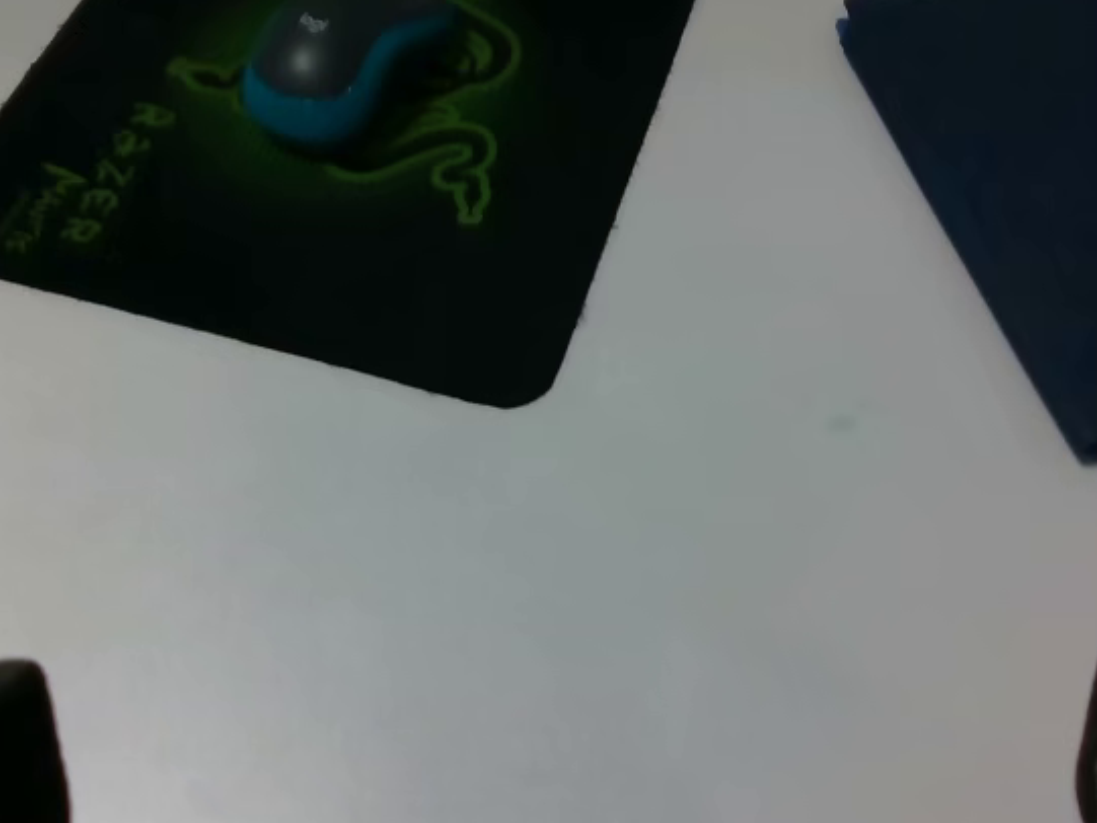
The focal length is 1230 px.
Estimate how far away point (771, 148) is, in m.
0.463
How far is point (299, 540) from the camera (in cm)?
38.7
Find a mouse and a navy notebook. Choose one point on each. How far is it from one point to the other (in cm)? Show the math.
Mouse: pixel (329, 55), depth ≈ 44.9 cm
Navy notebook: pixel (1008, 71), depth ≈ 46.0 cm
Offset across the image ≈ 25.0 cm
Depth offset = 46.0 - 44.9 = 1.1 cm
Total distance = sqrt(offset across the image^2 + depth offset^2) = sqrt(25.0^2 + 1.1^2) = 25.0 cm
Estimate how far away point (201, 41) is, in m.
0.505
